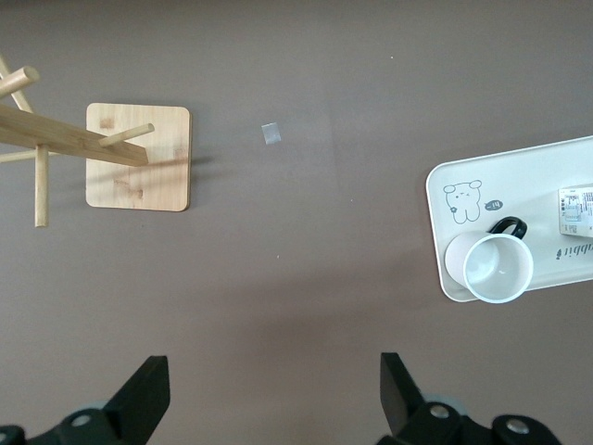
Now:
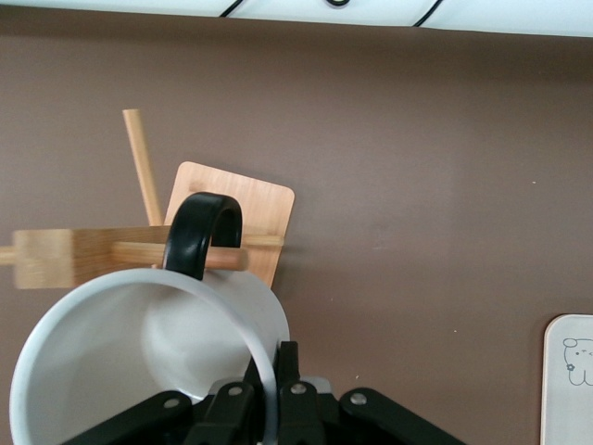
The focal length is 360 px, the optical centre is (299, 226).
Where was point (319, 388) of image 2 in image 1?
on the gripper
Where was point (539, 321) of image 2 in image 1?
[419, 176]
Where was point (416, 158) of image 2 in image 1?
[287, 58]
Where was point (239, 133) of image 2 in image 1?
[132, 69]
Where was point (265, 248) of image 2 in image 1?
[175, 163]
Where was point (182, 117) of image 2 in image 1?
[80, 66]
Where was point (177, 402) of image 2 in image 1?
on the gripper
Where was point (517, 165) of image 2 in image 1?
[375, 46]
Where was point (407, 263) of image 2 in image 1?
[298, 151]
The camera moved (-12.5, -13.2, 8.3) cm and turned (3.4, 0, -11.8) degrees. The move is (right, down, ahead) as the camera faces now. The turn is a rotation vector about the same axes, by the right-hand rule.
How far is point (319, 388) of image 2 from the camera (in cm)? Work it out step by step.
Match in image 1: it moves with the camera, so can't triangulate
Estimated depth ≈ 13.4 cm
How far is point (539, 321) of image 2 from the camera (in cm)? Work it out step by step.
Match in image 1: (419, 176)
Lens distortion: small
Corrected for the turn = (419, 176) rotated by (-3.4, 0, 11.8) degrees = (424, 223)
Disparity in x = 424 - 539 = -115 px
Pixels from centre = 424 - 299 = 125 px
Depth = (focal length * move right - pixels from centre * move ahead) / disparity = (360 * (-12.5) - 125 * 8.3) / (-115) = (-4500 - 1037.5) / (-115) = -5537.5 / (-115) = 48.2 cm
